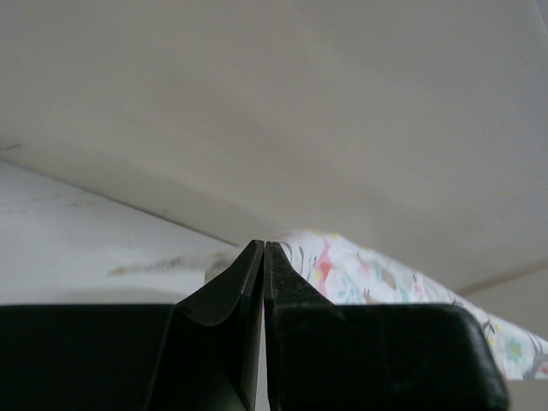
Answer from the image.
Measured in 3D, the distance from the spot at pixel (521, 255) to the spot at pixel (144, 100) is 83 cm.
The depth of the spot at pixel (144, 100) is 37 cm.
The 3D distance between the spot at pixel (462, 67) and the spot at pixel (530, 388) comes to 78 cm.
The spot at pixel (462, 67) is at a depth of 35 cm.
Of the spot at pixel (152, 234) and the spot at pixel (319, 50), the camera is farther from the spot at pixel (152, 234).
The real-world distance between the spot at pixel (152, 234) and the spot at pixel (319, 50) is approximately 39 cm.
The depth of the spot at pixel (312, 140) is 44 cm.
